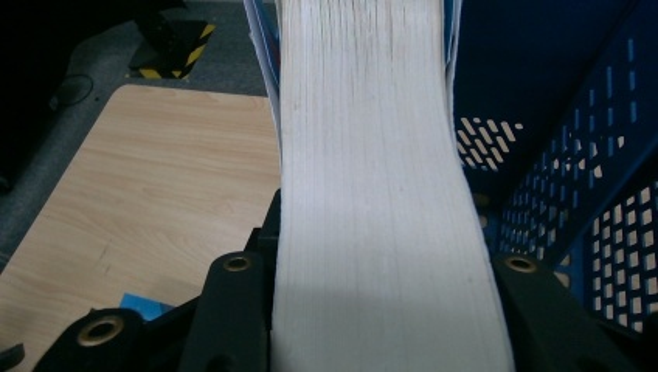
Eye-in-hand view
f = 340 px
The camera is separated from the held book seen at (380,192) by 7.4 cm.
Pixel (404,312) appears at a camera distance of 6.3 cm.
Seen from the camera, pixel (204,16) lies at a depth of 159.7 cm.
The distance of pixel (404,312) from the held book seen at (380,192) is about 2.5 cm.
